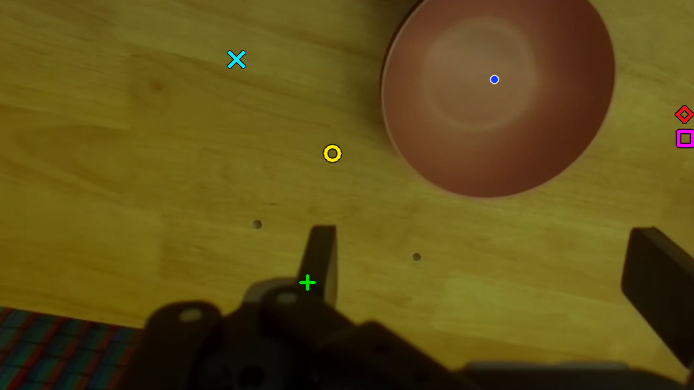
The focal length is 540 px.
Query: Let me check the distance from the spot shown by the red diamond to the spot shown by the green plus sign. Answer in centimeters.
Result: 47.3
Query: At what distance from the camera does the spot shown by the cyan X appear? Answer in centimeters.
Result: 45.1
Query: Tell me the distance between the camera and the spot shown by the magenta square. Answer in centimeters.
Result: 47.7
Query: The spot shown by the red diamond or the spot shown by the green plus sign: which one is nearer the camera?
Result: spot shown by the green plus sign
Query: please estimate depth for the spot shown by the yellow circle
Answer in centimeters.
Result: 48.8
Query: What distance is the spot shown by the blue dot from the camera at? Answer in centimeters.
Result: 45.1
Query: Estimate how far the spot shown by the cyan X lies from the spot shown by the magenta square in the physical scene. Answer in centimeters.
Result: 40.8
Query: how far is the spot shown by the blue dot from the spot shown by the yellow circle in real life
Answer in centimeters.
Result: 15.6
